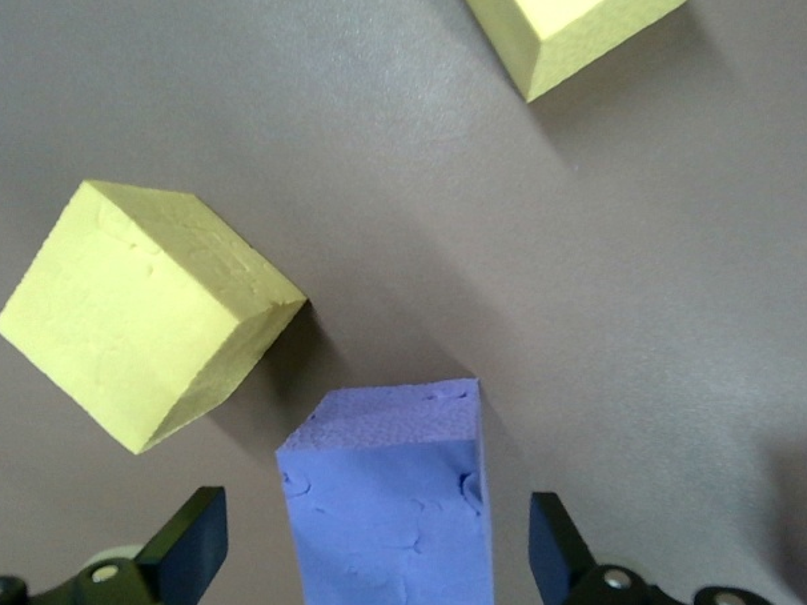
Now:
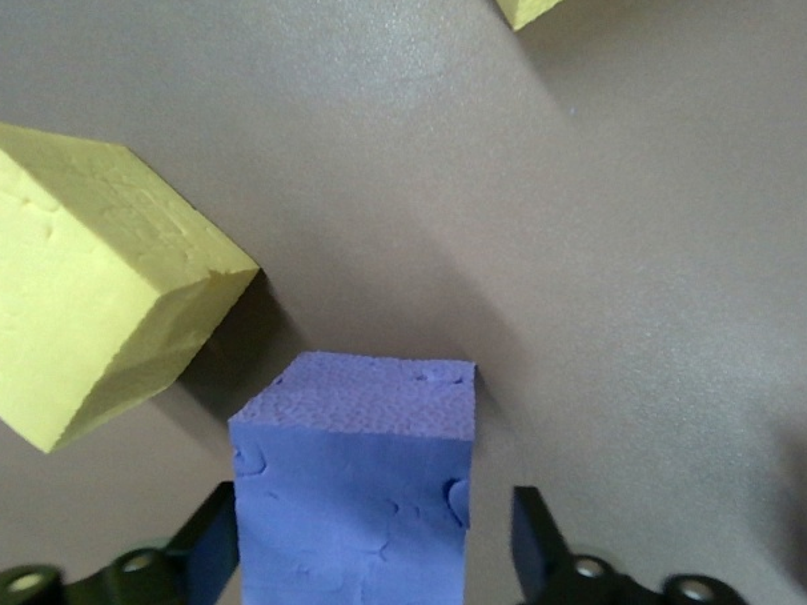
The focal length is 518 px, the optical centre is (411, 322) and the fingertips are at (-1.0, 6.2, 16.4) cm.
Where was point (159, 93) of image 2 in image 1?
[225, 151]
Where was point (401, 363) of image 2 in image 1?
[414, 387]
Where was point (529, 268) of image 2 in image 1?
[540, 300]
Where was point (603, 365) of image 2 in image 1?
[606, 385]
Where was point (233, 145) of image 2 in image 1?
[287, 195]
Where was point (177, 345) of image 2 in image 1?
[239, 364]
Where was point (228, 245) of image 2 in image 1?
[281, 279]
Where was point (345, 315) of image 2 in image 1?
[379, 339]
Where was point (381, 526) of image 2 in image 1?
[412, 523]
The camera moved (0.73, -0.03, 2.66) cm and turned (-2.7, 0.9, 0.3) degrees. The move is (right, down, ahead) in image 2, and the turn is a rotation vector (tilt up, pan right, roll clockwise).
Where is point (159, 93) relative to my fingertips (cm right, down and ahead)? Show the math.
Same point in image 1: (225, 151)
Lens distortion: small
Without the rotation = (225, 151) rotated by (2.7, -0.9, -0.3) degrees = (212, 123)
Disparity in x = 212 − 159 = 53 px
Pixels from centre = 212 − 411 = -199 px
Depth = (focal length × move right − pixels from centre × move ahead) / disparity = (518 × 0.73 − (-199) × 2.66) / 53 = (378.14 − (-529.34)) / 53 = 907.48 / 53 = 17.1 cm
Right of the camera = (x − centre x) × depth / focal length = (159 − 411) × 17.1 / 518 = -8.3 cm
Down from the camera = (y − centre y) × depth / focal length = (93 − 322) × 17.1 / 518 = -7.6 cm
From the fingertips = (right, down, depth) − fingertips = (-8.3, -7.6, 17.1) − (-1.0, 6.2, 16.4) = (-7.3, -13.8, 0.7) cm
If I closed now, would that point be between the fingertips? no
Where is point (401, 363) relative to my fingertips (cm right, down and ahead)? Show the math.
Same point in image 1: (414, 387)
Lens distortion: small
Without the rotation = (414, 387) rotated by (2.7, -0.9, -0.3) degrees = (406, 362)
Disparity in x = 406 − 401 = 5 px, too small to triangulate
Depth by eye ≈ 17.2 cm
Right of the camera = (x − centre x) × depth / focal length = (401 − 411) × 17.2 / 518 = -0.3 cm
Down from the camera = (y − centre y) × depth / focal length = (363 − 322) × 17.2 / 518 = 1.4 cm
From the fingertips = (right, down, depth) − fingertips = (-0.3, 1.4, 17.2) − (-1.0, 6.2, 16.4) = (0.7, -4.8, 0.8) cm
If I closed now, would that point be between the fingertips? no
